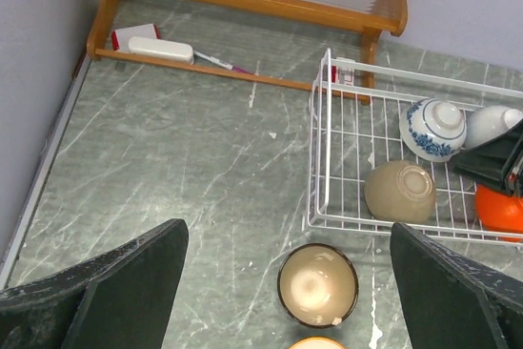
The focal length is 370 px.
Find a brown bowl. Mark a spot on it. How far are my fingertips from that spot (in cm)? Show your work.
Where the fingertips would meet: at (293, 229), depth ≈ 14.9 cm
Brown bowl: at (317, 284), depth ≈ 55.0 cm
Forward = object depth - fingertip depth = 55.0 - 14.9 = 40.1 cm
Right of the fingertips ≈ 3.9 cm
Down from the fingertips ≈ 13.1 cm
Total distance = √(forward² + right² + down²) = √(40.1² + 3.9² + 13.1²) = 42.4 cm
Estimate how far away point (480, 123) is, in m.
0.635
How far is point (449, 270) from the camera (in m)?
0.090
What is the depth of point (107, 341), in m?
0.095
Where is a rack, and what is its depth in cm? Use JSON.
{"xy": [355, 137], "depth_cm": 67.2}
